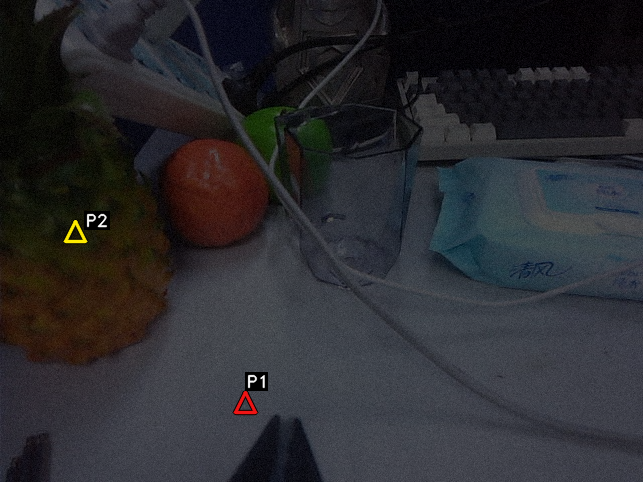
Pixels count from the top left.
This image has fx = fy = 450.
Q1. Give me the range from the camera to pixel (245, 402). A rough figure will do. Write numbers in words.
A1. Twenty-four centimetres.

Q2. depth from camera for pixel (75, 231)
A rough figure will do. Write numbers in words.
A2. Twenty-one centimetres.

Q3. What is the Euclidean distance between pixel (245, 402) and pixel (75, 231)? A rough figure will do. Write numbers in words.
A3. Twelve centimetres.

